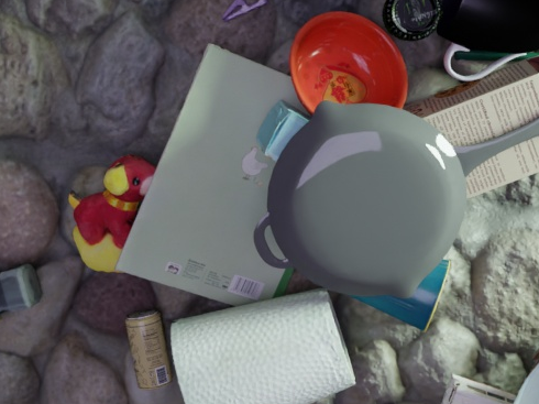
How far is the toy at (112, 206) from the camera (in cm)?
106.1
